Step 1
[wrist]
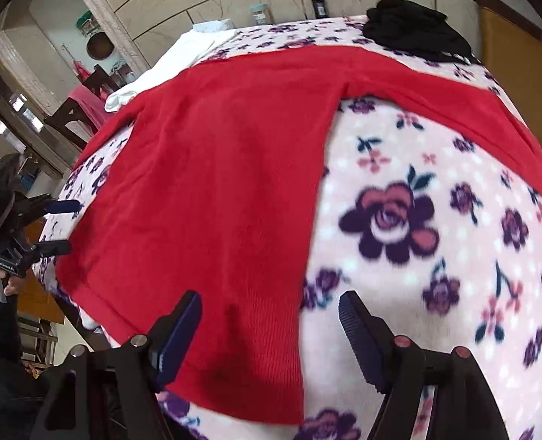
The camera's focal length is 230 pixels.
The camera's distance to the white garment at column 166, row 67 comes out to 0.479 m.
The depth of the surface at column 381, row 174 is 0.174 m.
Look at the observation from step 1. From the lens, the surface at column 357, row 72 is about 0.218 m away.
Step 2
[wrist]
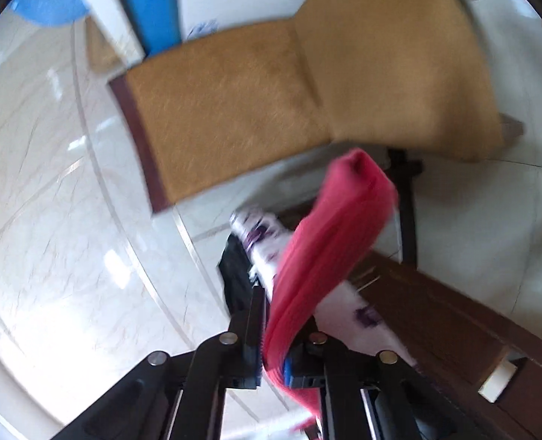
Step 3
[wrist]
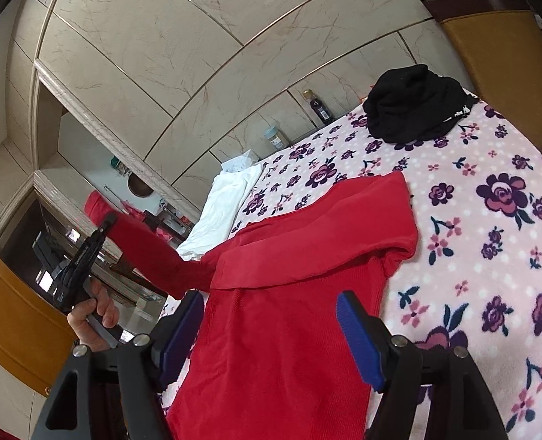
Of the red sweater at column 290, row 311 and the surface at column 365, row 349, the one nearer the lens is the surface at column 365, row 349.
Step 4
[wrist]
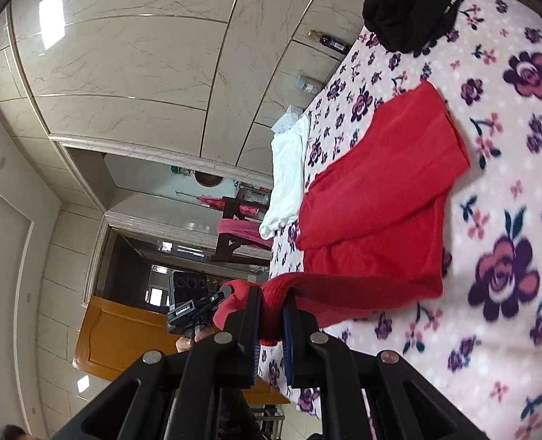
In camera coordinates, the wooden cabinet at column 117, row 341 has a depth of 1.521 m.
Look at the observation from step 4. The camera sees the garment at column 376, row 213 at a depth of 0.284 m.
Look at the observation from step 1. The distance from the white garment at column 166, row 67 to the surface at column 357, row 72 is 0.524 m.
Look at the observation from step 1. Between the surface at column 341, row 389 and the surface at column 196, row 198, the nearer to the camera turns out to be the surface at column 341, row 389.
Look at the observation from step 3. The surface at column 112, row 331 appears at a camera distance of 0.268 m.
